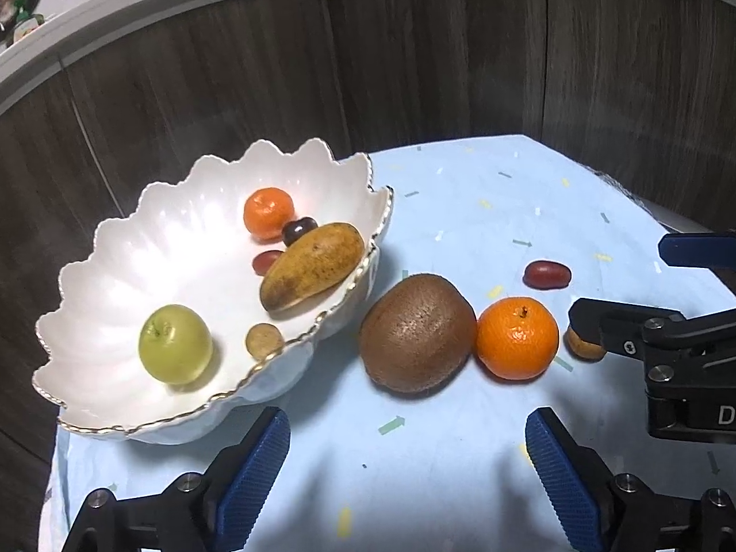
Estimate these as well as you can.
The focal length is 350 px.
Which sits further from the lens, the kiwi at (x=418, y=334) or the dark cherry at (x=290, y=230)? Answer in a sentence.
Of the dark cherry at (x=290, y=230) and the kiwi at (x=418, y=334), the one with the larger depth is the dark cherry.

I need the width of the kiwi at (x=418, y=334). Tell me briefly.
The kiwi at (x=418, y=334) is roughly 6.2 centimetres across.

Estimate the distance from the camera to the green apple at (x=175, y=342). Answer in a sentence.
In camera coordinates, the green apple at (x=175, y=342) has a depth of 16.9 centimetres.

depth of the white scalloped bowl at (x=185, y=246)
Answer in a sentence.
The white scalloped bowl at (x=185, y=246) lies at roughly 28.4 centimetres from the camera.

